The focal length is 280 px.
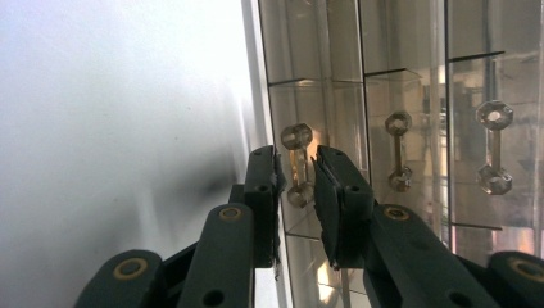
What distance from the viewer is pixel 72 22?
0.216 ft

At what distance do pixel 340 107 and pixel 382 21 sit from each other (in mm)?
41

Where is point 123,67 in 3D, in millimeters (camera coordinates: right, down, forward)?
(-40, -24, 76)

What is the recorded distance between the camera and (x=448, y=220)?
0.11 metres

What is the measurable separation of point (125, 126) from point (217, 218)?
0.04 m

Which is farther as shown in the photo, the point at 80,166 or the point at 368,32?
the point at 368,32

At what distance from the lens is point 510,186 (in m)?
0.11

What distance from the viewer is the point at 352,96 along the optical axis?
0.443ft

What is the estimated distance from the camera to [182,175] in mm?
92

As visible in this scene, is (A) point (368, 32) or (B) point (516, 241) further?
(A) point (368, 32)

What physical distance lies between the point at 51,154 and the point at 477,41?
0.471 feet

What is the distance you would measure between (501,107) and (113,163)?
5.36 inches

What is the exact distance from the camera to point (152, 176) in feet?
0.27

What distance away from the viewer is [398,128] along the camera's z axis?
120 millimetres

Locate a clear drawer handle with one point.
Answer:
(297, 163)

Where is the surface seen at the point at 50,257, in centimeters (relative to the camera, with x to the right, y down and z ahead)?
(-4.9, 2.3, 6.2)

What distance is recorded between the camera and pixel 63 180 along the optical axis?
0.06 m

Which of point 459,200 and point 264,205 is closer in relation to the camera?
point 264,205
